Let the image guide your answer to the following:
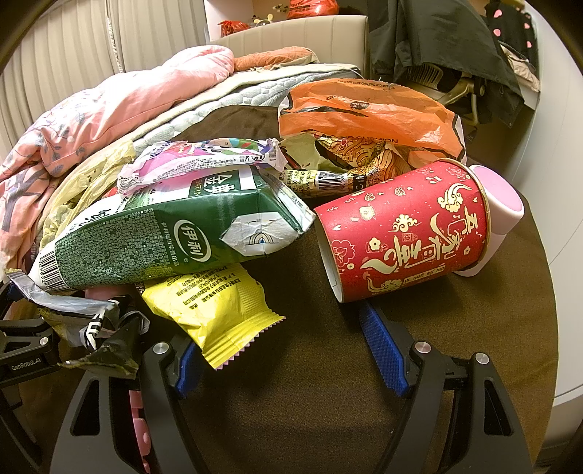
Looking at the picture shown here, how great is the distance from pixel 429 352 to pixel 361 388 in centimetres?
4.8

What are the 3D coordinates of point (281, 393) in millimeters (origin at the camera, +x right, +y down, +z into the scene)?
(-5, 75, 97)

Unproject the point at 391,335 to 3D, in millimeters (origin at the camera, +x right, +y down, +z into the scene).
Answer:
(41, 37, 81)

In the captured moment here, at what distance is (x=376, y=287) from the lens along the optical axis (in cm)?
9.6

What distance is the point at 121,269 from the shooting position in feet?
0.279

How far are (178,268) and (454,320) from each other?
16.3cm

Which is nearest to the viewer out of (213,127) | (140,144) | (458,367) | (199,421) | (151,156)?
(458,367)

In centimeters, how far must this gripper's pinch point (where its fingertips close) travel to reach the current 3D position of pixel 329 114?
12.9

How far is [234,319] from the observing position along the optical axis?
3.50 inches

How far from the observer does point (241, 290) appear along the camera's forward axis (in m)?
0.096

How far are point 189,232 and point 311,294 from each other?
79 millimetres

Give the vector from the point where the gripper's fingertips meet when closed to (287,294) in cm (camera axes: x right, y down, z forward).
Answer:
(-0.3, -0.7, 0.3)

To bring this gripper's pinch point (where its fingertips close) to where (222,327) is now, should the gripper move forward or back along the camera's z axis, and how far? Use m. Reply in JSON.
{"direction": "back", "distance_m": 0.045}

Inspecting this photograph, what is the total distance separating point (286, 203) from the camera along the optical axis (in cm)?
9.7

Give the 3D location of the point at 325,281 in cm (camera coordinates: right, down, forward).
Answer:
(2.1, 2.2, 13.7)

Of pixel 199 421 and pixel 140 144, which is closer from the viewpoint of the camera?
pixel 199 421

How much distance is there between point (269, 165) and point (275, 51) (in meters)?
1.254

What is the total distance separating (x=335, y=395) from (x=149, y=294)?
0.336 ft

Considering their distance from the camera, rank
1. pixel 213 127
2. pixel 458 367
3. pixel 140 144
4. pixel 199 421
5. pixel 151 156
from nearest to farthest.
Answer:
pixel 458 367 < pixel 199 421 < pixel 151 156 < pixel 213 127 < pixel 140 144

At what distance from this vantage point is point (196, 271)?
0.093 meters

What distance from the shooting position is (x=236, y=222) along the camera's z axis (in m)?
0.086

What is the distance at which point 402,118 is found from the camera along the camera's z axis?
0.123 m

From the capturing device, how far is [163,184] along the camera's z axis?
0.342 ft

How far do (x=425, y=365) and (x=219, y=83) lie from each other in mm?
978

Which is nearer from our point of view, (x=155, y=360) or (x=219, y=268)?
(x=155, y=360)

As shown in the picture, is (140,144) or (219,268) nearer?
(219,268)

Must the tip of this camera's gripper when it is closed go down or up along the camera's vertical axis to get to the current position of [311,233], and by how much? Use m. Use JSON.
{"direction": "up", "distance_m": 0.045}
